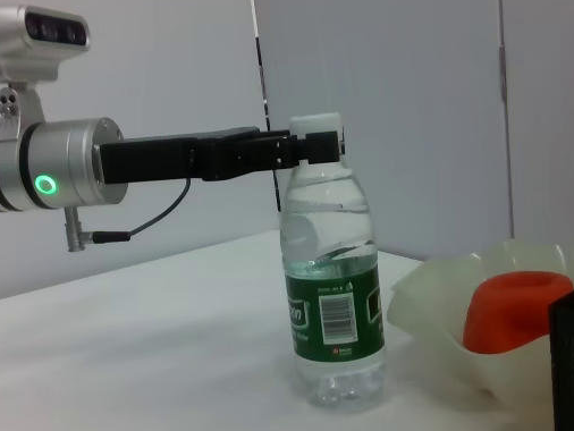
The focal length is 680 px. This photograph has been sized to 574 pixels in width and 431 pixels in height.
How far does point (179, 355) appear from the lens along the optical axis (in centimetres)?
56.1

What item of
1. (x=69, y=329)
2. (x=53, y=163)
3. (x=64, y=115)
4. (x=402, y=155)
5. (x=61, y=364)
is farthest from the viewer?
(x=64, y=115)

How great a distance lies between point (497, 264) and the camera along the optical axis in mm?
536

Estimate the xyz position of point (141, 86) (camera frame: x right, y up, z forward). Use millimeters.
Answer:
(-183, 161, 864)

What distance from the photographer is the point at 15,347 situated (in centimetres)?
62.9

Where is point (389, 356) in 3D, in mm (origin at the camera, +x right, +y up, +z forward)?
(76, -105, 509)

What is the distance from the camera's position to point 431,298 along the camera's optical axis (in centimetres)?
50.0

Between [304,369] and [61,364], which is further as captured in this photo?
[61,364]

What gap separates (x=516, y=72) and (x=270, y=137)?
0.275 meters

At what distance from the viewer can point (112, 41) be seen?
840 millimetres

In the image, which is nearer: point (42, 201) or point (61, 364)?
point (42, 201)

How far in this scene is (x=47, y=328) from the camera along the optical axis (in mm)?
671

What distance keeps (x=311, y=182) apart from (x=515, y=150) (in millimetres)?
265

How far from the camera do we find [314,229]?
417 millimetres

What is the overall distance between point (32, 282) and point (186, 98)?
0.988 feet

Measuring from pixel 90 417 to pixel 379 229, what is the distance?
42.4 cm

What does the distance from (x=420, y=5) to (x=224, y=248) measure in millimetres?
399

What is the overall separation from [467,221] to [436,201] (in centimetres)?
4.4

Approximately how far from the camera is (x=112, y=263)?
879 millimetres

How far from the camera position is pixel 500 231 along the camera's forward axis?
0.643 meters

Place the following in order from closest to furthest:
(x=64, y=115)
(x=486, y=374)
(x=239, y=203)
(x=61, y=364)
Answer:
(x=486, y=374) → (x=61, y=364) → (x=64, y=115) → (x=239, y=203)

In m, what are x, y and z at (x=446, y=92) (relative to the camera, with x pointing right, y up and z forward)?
(0.152, 0.117, 0.662)

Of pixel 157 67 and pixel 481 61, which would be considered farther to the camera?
pixel 157 67
